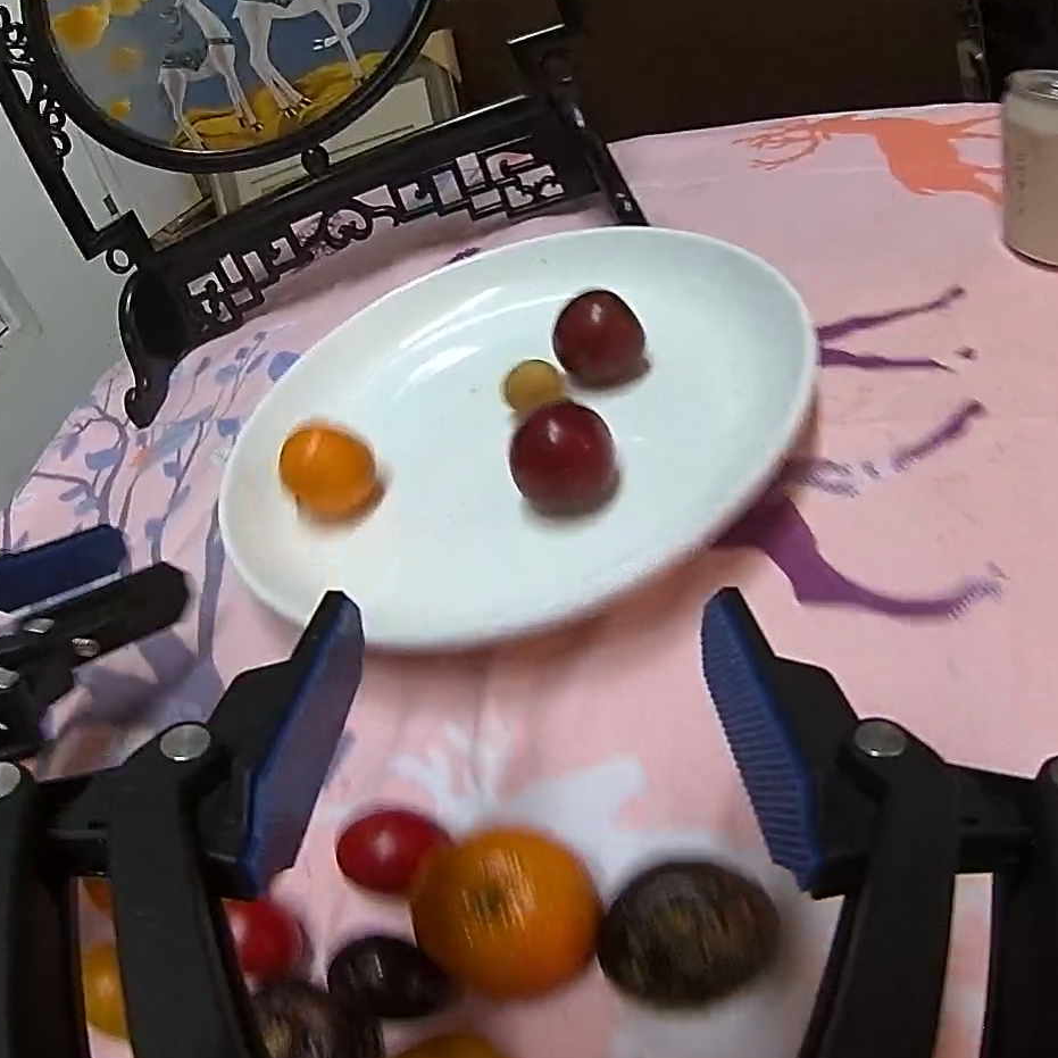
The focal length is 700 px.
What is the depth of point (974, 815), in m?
0.06
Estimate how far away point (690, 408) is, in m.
0.28
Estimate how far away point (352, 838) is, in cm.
15.9
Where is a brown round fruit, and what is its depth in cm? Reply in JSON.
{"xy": [600, 343], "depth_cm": 28.7}
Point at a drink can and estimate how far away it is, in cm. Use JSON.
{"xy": [1055, 117], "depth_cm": 23.1}
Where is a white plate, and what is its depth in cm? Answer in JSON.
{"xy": [448, 564], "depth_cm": 25.4}
